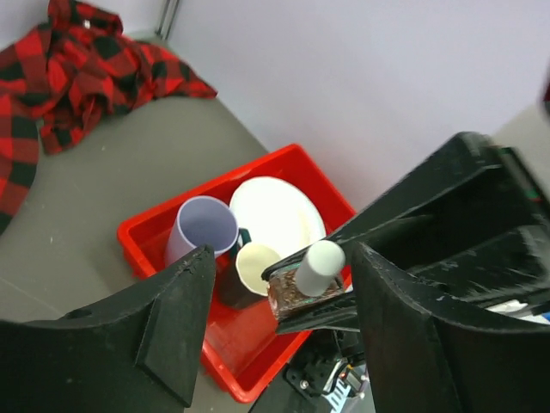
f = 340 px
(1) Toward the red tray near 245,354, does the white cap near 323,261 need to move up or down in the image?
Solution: down
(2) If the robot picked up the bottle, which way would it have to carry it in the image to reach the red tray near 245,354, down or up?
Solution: down
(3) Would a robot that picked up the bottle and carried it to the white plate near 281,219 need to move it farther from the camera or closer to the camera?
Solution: farther
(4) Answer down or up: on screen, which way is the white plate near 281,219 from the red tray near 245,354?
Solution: up
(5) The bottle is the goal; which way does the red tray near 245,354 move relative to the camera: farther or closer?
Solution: closer
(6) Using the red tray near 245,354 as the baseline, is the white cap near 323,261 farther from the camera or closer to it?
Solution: closer
